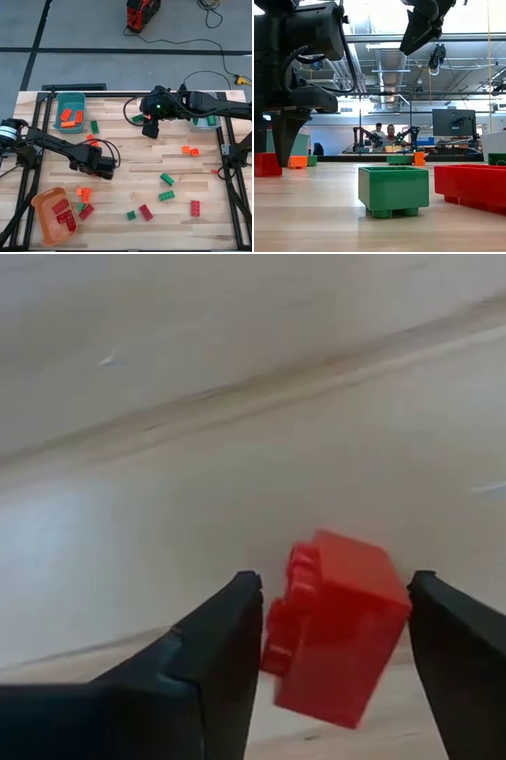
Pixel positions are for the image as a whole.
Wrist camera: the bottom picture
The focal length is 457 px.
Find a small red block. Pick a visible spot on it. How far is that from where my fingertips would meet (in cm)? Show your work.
Where the fingertips would meet: pixel (337, 591), depth ≈ 11.0 cm
Small red block: pixel (333, 625), depth ≈ 9.2 cm
Ahead = object depth − fingertip depth = 9.2 − 11.0 = -1.8 cm
Right of the fingertips ≈ -0.2 cm
Down from the fingertips ≈ 0.4 cm
Total distance = √(ahead² + right² + down²) = √((-1.8)² + (-0.2)² + 0.4²) = 1.9 cm
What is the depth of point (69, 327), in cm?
10.4
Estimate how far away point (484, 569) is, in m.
0.12
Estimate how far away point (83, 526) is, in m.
0.12
